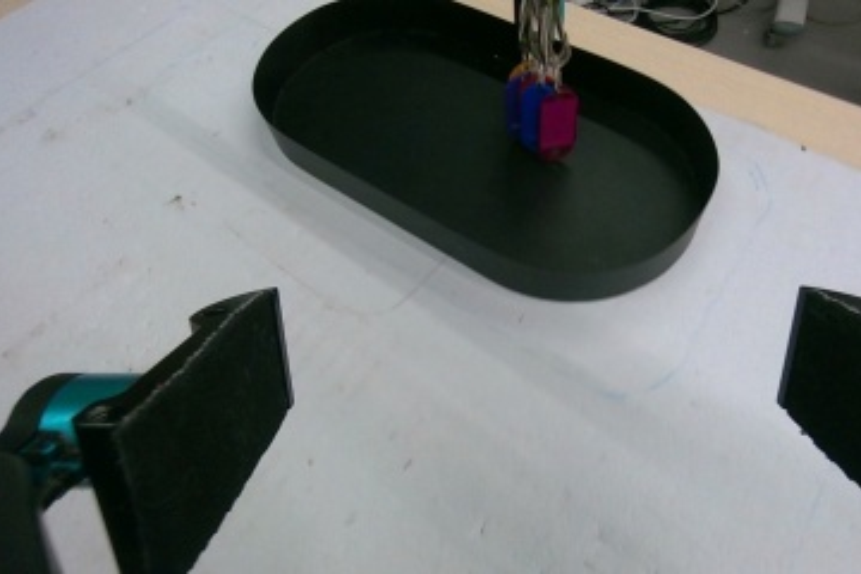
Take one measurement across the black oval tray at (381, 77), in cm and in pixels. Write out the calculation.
Actual size ≈ 29.5 cm
Opposite edges: (267, 49), (692, 231)
Size in the image = sqrt((692 - 267)^2 + (231 - 49)^2) = 462 px
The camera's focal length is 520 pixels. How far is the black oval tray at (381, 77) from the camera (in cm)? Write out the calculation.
Distance from the camera = focal length * actual size / size in the image = 520 * 29.5 / 462 = 33.2 cm
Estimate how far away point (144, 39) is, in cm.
40.8
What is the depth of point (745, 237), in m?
0.281
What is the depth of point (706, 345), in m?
0.251
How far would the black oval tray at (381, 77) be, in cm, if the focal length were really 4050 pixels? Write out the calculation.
Distance from the camera = focal length * actual size / size in the image = 4050 * 29.5 / 462 = 258.6 cm
